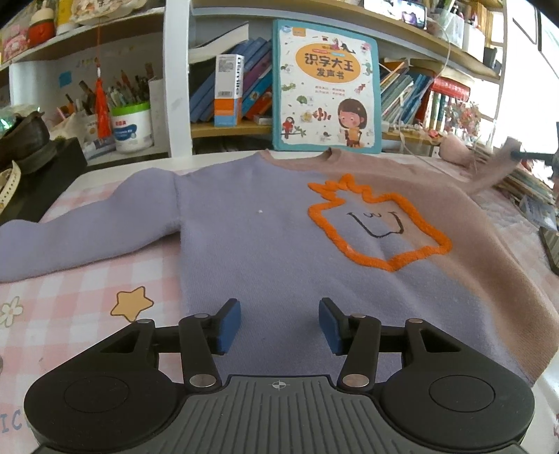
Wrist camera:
Which one is deeper in the image, point (x=225, y=357) or point (x=91, y=273)? Answer in JSON. Answer: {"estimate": "point (x=91, y=273)"}
Is it the case that point (x=475, y=307) is closer to the camera than point (x=147, y=122)? Answer in JSON. Answer: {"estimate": true}
What's the distance from my viewpoint to point (x=133, y=137) (inches)? Answer in JSON. Answer: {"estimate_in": 17.3}
Given 50 inches, is point (x=415, y=77) nearer the camera than that? Answer in JSON. Answer: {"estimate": true}
What is the distance between the camera and point (x=145, y=57) (inches)? Answer in JSON. Answer: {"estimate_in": 19.9}
how far is point (x=133, y=137) from point (x=415, y=77) in real life
[inches] Answer in JSON. Answer: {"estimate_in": 28.8}
